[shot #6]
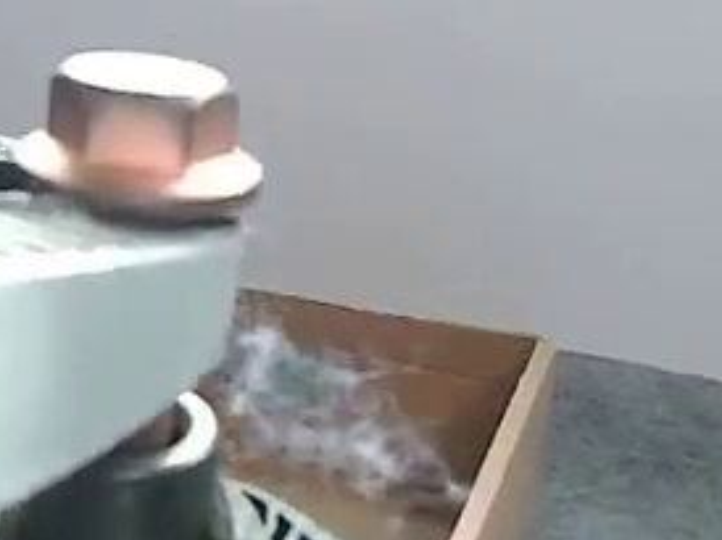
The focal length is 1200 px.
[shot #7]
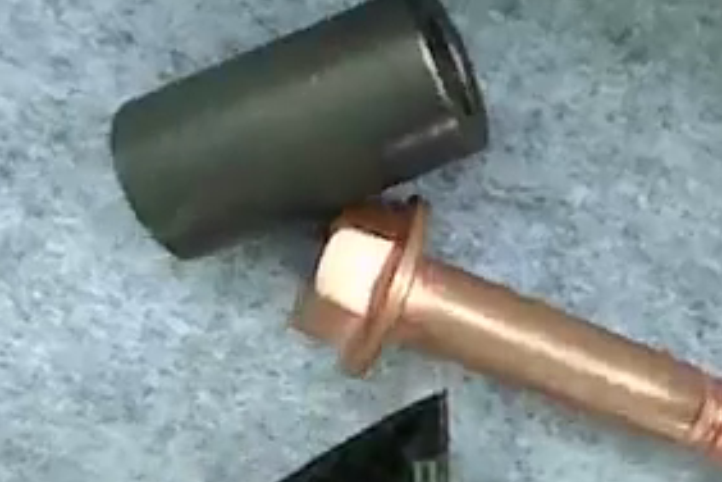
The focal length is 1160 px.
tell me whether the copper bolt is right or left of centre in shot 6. Left
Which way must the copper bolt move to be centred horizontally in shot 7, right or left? Left
